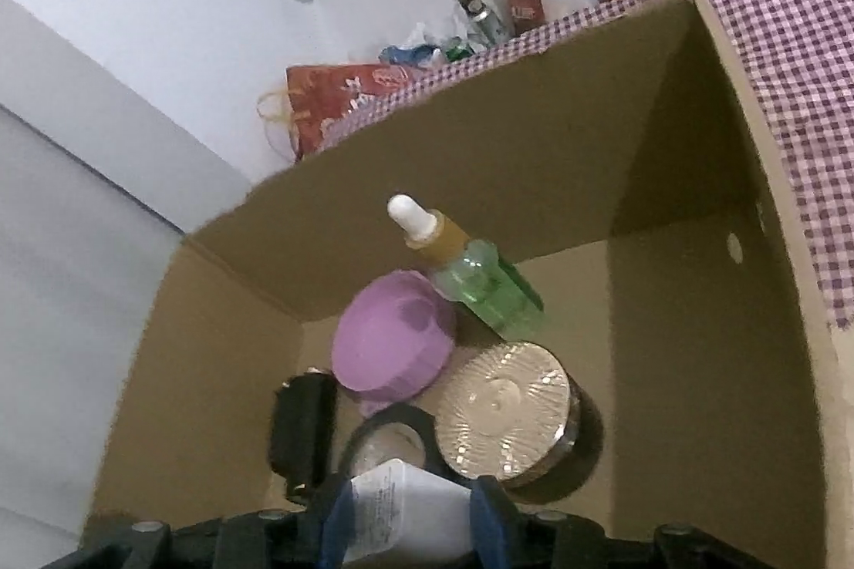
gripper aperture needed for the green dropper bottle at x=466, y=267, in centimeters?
3.2
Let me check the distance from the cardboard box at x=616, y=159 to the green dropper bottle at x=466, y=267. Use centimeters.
8.8
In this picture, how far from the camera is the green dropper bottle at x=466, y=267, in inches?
10.3
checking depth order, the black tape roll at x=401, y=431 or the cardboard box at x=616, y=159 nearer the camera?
cardboard box
